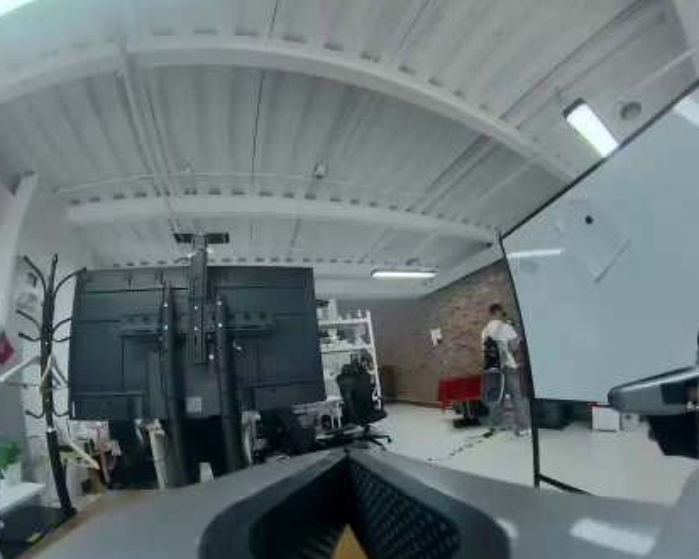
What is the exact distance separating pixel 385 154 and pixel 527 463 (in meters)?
2.810

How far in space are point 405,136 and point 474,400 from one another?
3103 millimetres

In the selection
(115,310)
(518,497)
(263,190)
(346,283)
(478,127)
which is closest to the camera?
(518,497)

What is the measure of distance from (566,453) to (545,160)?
2.509 metres

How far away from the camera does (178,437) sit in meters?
0.652

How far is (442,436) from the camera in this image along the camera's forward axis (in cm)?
239.1

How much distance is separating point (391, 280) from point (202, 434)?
142.25 inches

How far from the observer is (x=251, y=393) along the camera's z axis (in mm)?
879

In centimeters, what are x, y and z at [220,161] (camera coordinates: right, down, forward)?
(-102.7, -98.8, 192.9)

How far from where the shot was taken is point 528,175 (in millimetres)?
2383

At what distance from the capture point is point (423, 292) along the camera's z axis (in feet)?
14.352

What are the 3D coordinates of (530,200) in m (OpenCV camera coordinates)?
(2.184, -1.039, 2.769)

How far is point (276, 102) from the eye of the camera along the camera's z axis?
5.175ft

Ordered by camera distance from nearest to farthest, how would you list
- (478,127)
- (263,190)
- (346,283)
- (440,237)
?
(478,127), (263,190), (440,237), (346,283)

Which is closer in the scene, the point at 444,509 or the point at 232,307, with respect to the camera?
the point at 444,509

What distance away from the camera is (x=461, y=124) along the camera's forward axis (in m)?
1.887

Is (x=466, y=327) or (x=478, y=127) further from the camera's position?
(x=466, y=327)

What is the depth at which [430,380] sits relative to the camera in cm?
416.3

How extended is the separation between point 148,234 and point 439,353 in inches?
175.86

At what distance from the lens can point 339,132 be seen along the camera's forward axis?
190.6 centimetres

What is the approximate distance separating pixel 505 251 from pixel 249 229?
8.081ft

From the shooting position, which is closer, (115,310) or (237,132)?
(115,310)

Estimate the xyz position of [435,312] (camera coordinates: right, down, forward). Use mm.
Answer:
(1528, 554, 4363)
